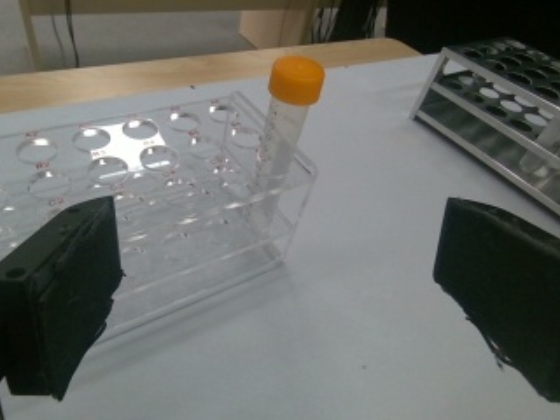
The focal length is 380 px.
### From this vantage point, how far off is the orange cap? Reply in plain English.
Somewhere near 0.144 metres.

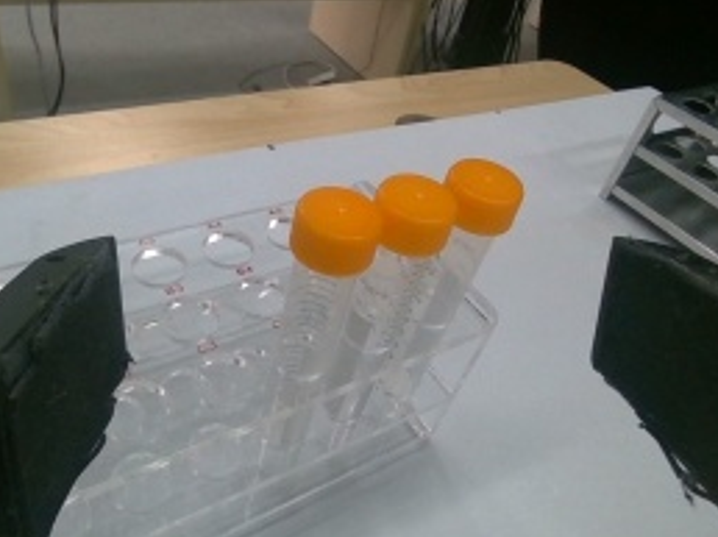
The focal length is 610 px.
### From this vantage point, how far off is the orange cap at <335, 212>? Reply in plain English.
Somewhere near 0.138 metres.

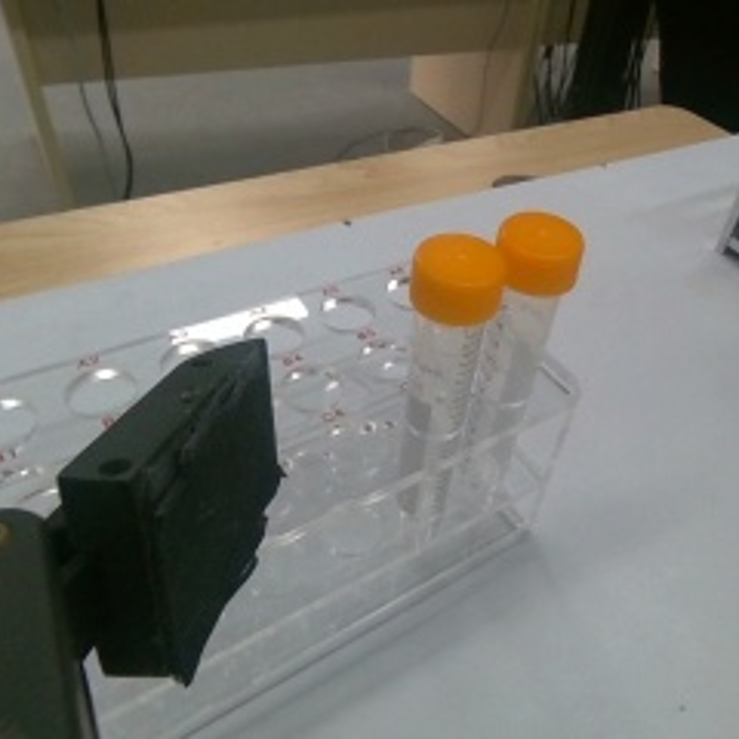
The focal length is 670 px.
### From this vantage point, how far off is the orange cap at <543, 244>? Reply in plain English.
Somewhere near 0.155 metres.

